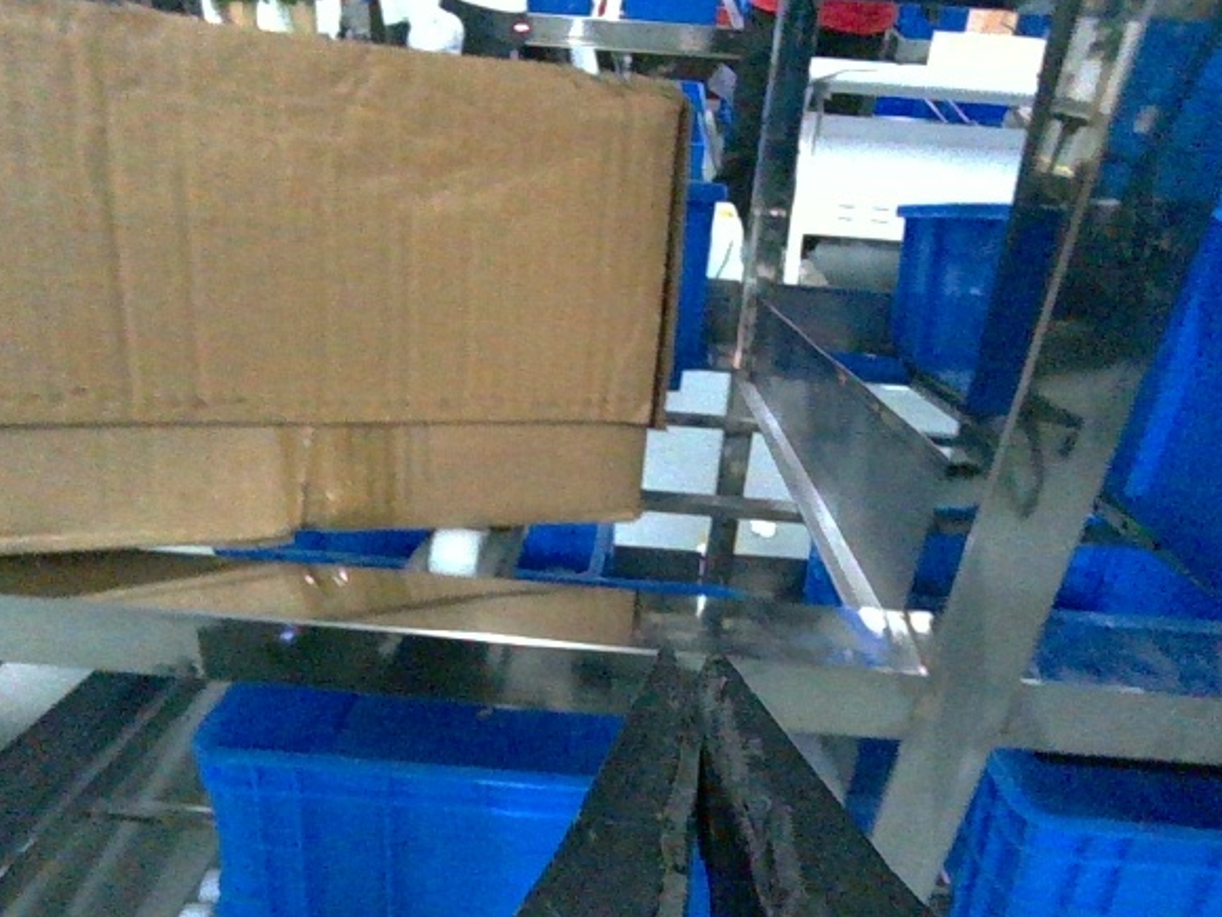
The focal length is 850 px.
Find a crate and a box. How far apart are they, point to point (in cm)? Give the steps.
Crate: at (1090, 863), depth ~ 56.0 cm
Box: at (255, 291), depth ~ 32.4 cm
Gap across the image ~ 56.3 cm
Depth gap = 56.0 - 32.4 = 23.6 cm
Distance = sqrt(gap across the image**2 + depth gap**2) = sqrt(56.3**2 + 23.6**2) = 61.0 cm
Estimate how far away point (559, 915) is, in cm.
6.1
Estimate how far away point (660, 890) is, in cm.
6.4
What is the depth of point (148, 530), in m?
0.345
